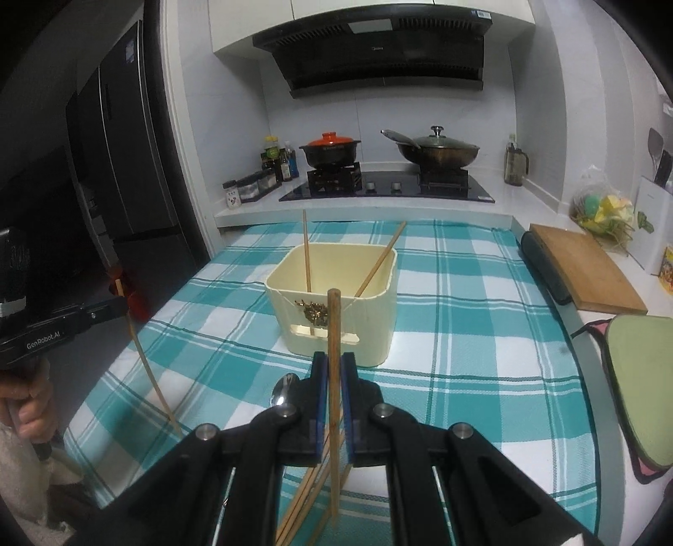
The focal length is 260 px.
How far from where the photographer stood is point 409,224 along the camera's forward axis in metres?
0.702

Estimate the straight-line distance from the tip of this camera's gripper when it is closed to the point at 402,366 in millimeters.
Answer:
241

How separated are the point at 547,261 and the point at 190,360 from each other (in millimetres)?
702

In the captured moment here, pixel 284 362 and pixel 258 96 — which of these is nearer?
pixel 284 362

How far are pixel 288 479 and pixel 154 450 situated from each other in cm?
20.7

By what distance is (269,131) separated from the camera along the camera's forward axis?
3.802 ft

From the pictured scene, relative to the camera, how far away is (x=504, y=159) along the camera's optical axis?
905 mm

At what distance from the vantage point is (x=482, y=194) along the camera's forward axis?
721 millimetres

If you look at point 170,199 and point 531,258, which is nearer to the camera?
point 531,258

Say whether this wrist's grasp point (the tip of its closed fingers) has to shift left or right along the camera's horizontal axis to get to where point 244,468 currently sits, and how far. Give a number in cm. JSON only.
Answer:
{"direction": "left", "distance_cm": 2.2}

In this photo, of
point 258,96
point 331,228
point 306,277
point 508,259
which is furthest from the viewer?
point 258,96

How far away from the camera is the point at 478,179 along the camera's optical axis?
0.931 meters

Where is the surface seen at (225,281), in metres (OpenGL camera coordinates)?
(-0.258, 0.022, -0.591)

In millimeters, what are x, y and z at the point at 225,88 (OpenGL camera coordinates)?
(-456, 865, -784)

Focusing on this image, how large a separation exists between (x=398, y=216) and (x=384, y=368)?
50.2 centimetres

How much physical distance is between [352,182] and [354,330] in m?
0.774

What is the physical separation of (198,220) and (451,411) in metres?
0.955

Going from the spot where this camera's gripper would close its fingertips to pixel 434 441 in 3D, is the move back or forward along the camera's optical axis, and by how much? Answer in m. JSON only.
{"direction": "back", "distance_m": 0.069}

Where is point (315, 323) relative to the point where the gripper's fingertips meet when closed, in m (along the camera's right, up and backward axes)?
(-0.022, -0.005, -0.193)

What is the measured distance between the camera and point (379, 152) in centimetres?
111.7

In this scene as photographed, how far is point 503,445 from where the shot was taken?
0.694 feet

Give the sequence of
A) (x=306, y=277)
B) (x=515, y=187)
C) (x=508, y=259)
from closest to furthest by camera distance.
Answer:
(x=306, y=277), (x=508, y=259), (x=515, y=187)

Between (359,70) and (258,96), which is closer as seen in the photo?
(359,70)

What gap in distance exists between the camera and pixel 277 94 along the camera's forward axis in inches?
40.62

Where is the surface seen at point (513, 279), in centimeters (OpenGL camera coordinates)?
(38.0, 2.3, -44.6)

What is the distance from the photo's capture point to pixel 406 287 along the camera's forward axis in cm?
47.8

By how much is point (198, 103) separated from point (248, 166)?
408mm
